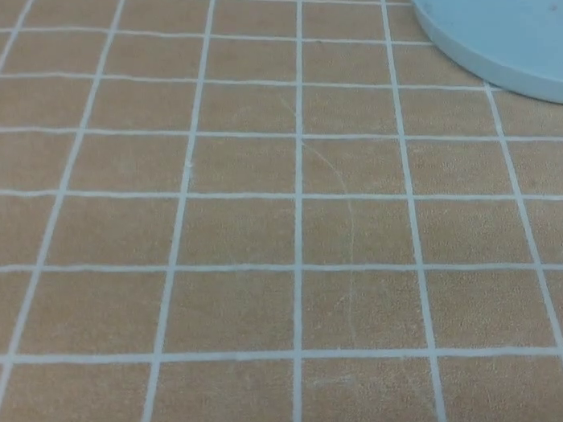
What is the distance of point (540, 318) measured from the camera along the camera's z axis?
26.7 cm

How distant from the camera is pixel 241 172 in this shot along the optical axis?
322 mm

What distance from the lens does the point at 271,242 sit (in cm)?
29.4

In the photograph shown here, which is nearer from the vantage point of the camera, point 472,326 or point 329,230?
point 472,326

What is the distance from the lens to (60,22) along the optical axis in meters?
0.398

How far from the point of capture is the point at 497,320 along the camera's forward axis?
0.875 ft

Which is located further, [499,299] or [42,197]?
[42,197]

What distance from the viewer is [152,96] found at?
35.8cm

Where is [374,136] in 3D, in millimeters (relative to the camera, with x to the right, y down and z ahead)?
(44, -35, 339)

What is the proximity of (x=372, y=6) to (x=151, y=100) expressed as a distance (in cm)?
14.5

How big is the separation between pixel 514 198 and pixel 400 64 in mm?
106

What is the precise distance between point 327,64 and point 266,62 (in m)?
0.031

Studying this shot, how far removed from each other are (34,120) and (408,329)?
0.197 m

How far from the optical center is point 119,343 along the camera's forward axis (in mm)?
263

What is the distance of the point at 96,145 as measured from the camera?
1.093 feet

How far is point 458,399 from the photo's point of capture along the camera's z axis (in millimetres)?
245

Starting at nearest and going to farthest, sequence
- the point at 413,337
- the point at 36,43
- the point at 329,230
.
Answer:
the point at 413,337
the point at 329,230
the point at 36,43

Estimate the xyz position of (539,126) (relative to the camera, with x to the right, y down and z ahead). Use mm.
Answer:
(125, -41, 344)

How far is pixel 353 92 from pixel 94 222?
0.463 ft

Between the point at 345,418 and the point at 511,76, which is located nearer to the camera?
the point at 345,418

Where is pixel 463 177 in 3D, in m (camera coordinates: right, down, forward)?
(0.082, -0.015, 0.320)

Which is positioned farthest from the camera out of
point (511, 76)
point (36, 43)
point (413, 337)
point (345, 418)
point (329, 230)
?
point (36, 43)

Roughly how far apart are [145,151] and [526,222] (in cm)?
17.0
